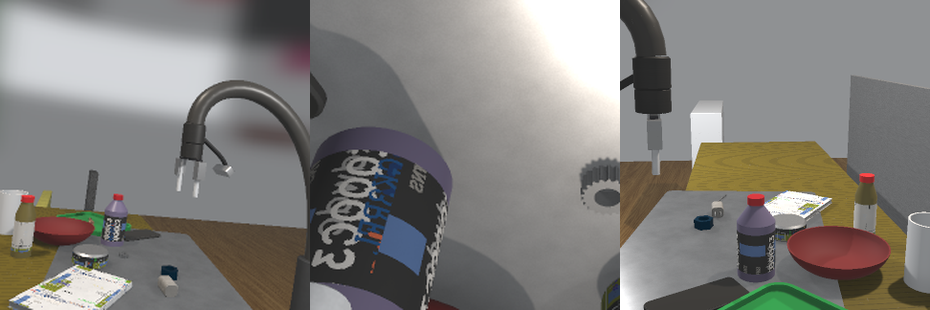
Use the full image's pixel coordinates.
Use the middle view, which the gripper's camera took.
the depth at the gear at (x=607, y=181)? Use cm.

34.7 cm.

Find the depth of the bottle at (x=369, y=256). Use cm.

30.8 cm.

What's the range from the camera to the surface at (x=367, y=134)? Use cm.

35.3 cm.

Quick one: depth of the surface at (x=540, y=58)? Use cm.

31.2 cm.

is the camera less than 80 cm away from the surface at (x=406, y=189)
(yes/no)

Yes.

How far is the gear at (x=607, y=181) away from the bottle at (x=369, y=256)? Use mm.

115 mm.

